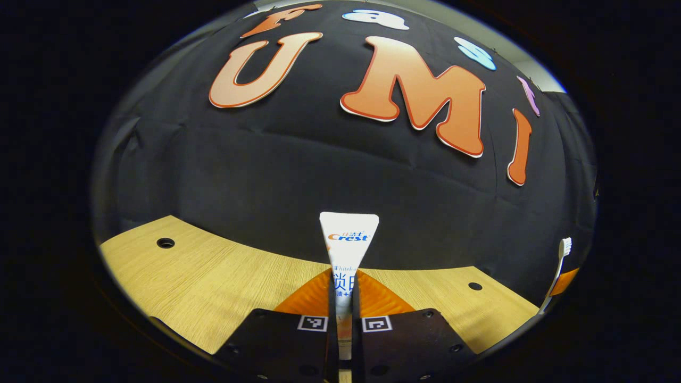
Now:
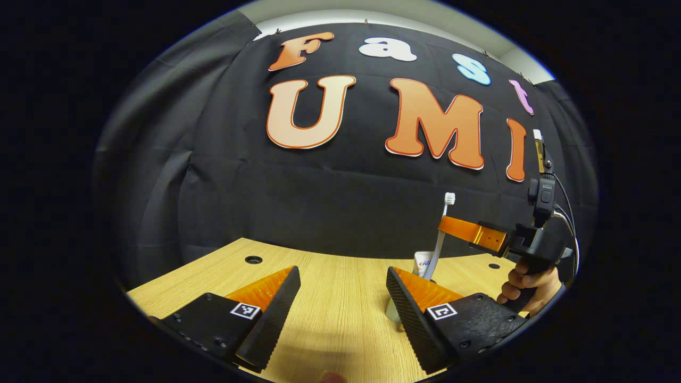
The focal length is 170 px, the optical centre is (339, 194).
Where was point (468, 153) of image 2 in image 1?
[465, 133]
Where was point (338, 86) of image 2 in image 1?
[298, 41]
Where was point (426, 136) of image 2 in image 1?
[405, 98]
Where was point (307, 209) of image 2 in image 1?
[231, 186]
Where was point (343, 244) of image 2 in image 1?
[273, 238]
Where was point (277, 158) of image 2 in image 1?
[212, 121]
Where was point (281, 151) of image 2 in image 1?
[217, 113]
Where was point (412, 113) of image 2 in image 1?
[388, 69]
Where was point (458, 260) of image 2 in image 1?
[430, 273]
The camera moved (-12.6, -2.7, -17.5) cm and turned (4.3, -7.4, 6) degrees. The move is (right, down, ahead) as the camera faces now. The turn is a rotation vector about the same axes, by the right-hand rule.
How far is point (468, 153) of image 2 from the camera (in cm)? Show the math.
Same point in image 1: (465, 133)
Lens distortion: too large to triangulate
Estimated depth ≈ 48.6 cm
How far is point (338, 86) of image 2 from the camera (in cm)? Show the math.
Same point in image 1: (298, 41)
Lens distortion: too large to triangulate
Estimated depth ≈ 51.2 cm
